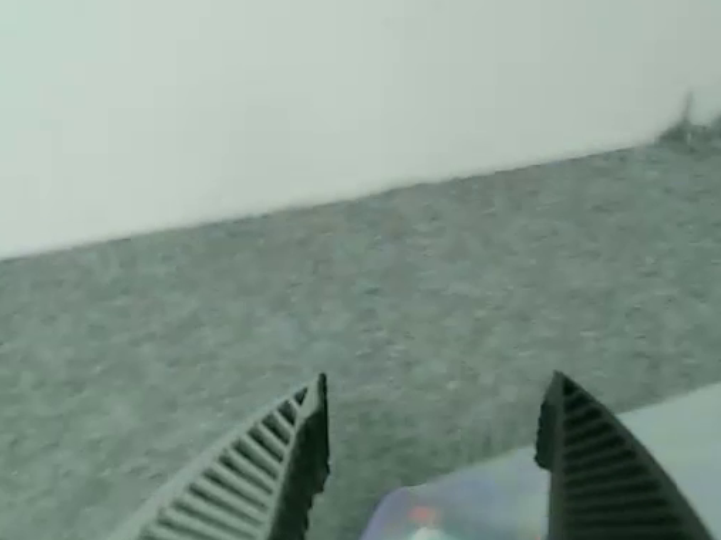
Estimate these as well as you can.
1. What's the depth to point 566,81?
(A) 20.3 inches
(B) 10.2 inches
A
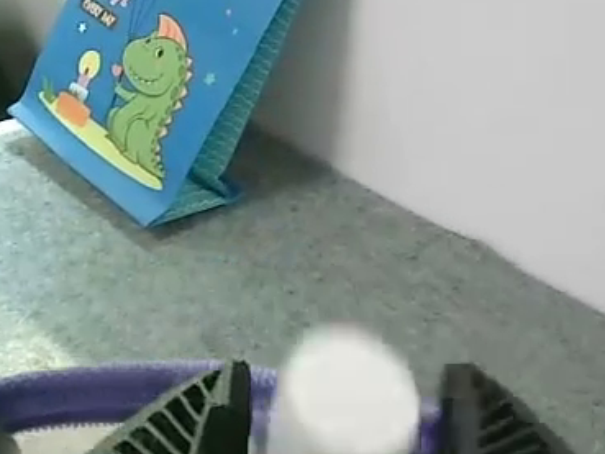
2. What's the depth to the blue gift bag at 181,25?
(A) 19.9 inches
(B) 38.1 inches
A
